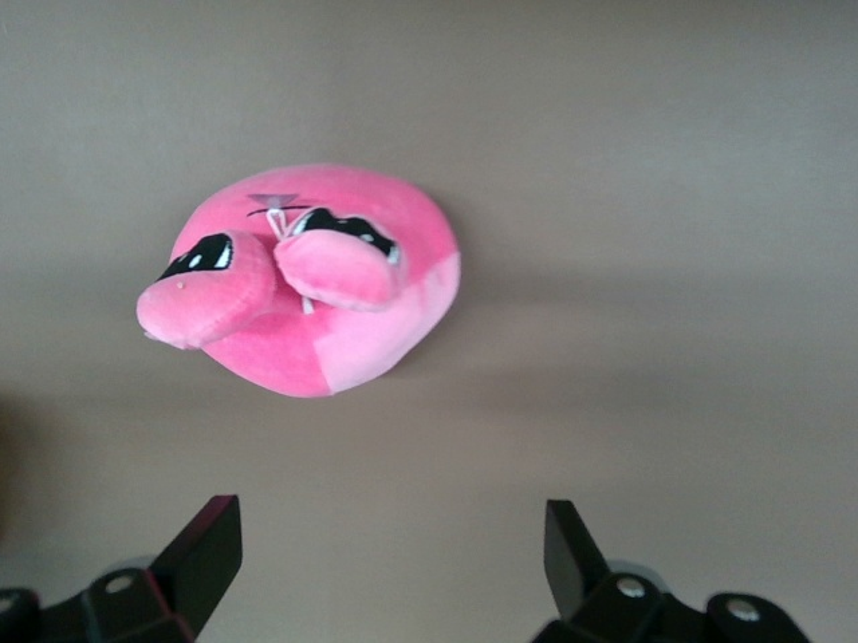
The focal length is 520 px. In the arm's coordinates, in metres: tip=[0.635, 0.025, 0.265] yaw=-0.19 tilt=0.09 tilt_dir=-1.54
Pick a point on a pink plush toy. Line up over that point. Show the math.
Pink plush toy: pixel (311, 273)
Going straight down, the gripper lands at: (409, 330)
Error right in the image ≈ -0.036 m
Error up in the image ≈ 0.069 m
Image right, in the arm's axes = (cos(yaw), sin(yaw)) = (cos(-0.19), sin(-0.19)) = (0.982, -0.189)
Image up, in the arm's axes = (-sin(yaw), cos(yaw)) = (0.189, 0.982)
Move = error right × image right + error up × image up = -0.036 × (0.982, -0.189) + 0.069 × (0.189, 0.982) = (-0.022, 0.075) m
Target = tip + move = (0.635, 0.025) + (-0.022, 0.075) = (0.613, 0.100) m
Length of the move = √((-0.022)² + 0.075²) = 0.078 m
Lined up before the move (within 0.02 m)? 0.078 ≥ 0.02, so no
